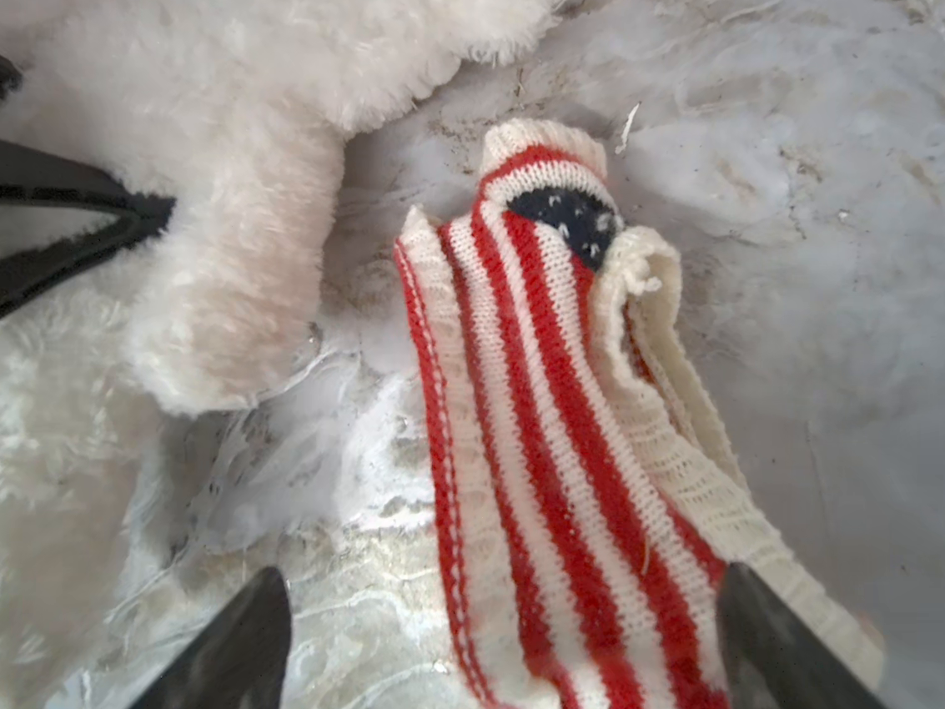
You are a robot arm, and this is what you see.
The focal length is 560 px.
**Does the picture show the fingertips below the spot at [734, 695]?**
No.

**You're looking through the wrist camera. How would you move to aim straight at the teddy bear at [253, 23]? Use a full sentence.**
Relative to where the gripper currently aims, the teddy bear at [253, 23] lies 74 mm left and 74 mm up.

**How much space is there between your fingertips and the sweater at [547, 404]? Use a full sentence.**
Distance from the claw tips to the sweater at [547, 404] is estimated at 55 mm.

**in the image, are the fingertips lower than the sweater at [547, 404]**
Yes.

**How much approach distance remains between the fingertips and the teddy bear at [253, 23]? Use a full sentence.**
Along the tool axis, the teddy bear at [253, 23] sits beyond the tool tip by 125 mm.

